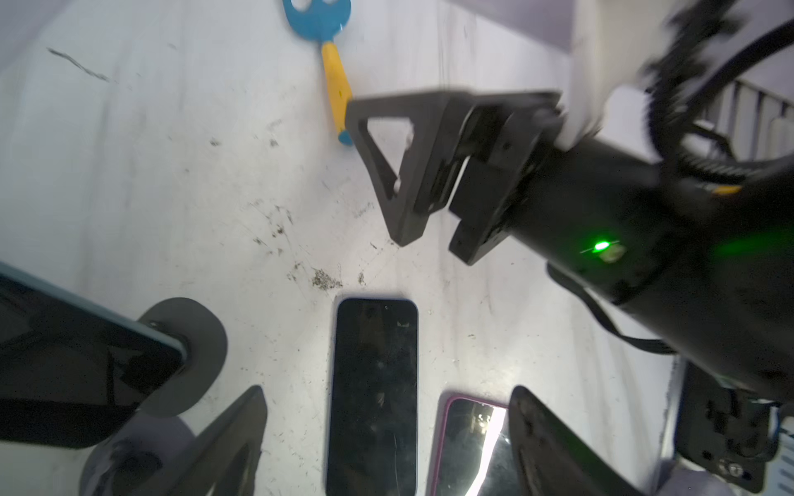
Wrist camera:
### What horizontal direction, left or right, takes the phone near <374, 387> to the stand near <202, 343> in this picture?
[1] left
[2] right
[1]

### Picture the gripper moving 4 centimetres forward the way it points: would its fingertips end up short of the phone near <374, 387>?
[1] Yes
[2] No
[1]

